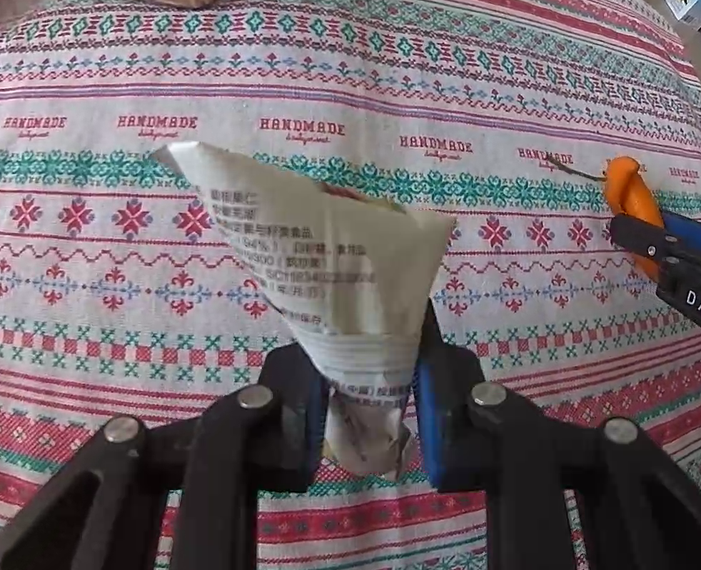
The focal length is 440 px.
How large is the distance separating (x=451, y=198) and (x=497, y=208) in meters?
0.026

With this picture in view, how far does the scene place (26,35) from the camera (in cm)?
17.6

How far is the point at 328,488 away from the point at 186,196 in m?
0.133

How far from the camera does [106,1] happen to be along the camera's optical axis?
19.1 cm

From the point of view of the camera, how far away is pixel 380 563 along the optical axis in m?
0.158

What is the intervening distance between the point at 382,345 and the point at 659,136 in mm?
304

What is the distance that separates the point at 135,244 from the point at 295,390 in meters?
0.119

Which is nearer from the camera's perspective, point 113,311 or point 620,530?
point 620,530

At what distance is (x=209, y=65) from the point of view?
0.636 feet

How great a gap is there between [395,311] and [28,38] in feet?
0.853

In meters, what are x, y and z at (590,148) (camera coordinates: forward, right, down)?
(0.237, 0.152, -0.080)

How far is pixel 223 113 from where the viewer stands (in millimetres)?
189

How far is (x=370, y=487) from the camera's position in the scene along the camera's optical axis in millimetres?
166

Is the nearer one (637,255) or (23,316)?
(23,316)

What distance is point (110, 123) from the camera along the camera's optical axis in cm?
17.7

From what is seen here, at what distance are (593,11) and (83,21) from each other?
15.56 inches

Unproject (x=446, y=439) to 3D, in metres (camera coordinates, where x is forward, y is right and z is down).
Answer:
(0.074, 0.017, 0.028)

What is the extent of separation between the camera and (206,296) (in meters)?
0.170

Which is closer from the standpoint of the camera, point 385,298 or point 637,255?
point 385,298

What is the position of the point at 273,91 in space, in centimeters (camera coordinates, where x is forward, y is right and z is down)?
(19.6, -3.9, -9.2)

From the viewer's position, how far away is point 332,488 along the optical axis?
0.161 meters

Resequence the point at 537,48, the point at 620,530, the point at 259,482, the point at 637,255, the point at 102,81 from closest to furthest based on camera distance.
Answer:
the point at 620,530
the point at 259,482
the point at 102,81
the point at 637,255
the point at 537,48

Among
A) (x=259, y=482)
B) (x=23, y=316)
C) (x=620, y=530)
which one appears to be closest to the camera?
(x=620, y=530)
